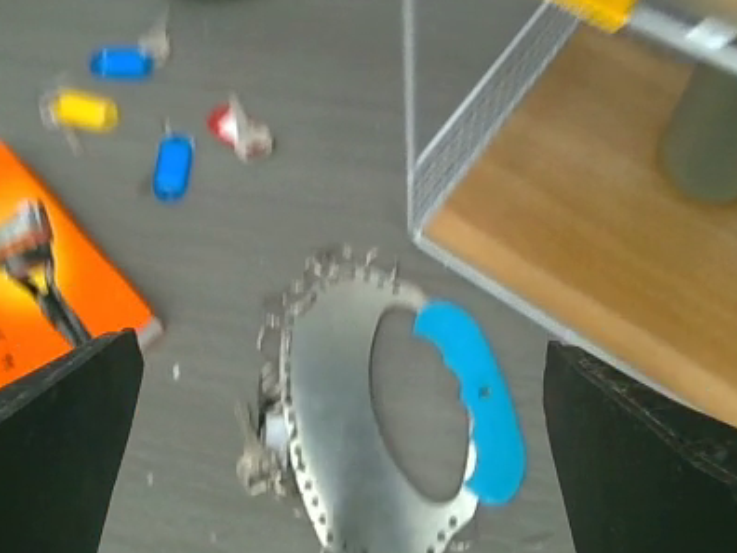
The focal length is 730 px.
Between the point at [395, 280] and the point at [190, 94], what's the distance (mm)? 200 millimetres.
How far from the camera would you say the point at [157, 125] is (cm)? 49.3 centimetres.
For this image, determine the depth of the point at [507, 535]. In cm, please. 38.1 centimetres.
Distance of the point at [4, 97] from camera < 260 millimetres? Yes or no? No.
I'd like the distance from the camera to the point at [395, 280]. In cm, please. 43.8 centimetres.
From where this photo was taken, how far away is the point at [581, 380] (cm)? 12.7 centimetres.
